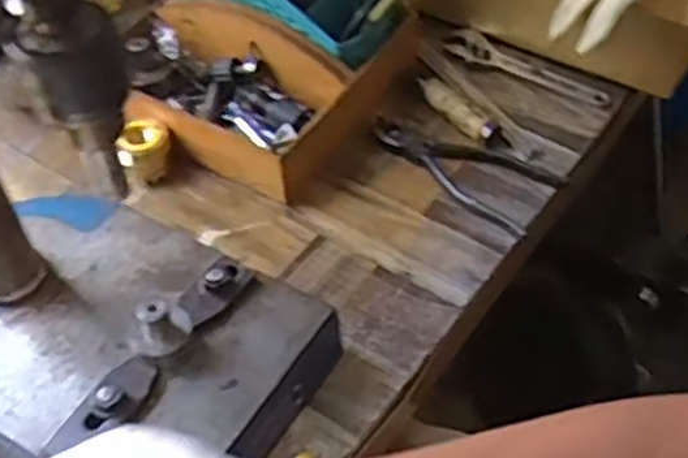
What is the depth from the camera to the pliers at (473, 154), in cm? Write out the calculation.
Edges: (373, 126), (565, 183)
Physical size across the line of sight ≈ 15.1 cm
Apparent size = √((565 − 373)² + (183 − 126)²) = 200 px
Focal length ≈ 860 px
Depth = focal length × physical size / apparent size = 860 × 15.1 / 200 = 64.9 cm
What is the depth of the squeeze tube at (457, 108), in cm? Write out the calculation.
Edges: (418, 79), (505, 146)
Physical size across the line of sight ≈ 8.6 cm
Apparent size = √((505 − 418)² + (146 − 79)²) = 110 px
Depth = focal length × physical size / apparent size = 860 × 8.6 / 110 = 67.2 cm
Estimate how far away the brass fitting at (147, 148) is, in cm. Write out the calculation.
Edges: (146, 119), (146, 185)
Physical size across the line of sight ≈ 4.9 cm
Apparent size = 185 − 119 = 66 px
Depth = focal length × physical size / apparent size = 860 × 4.9 / 66 = 63.8 cm
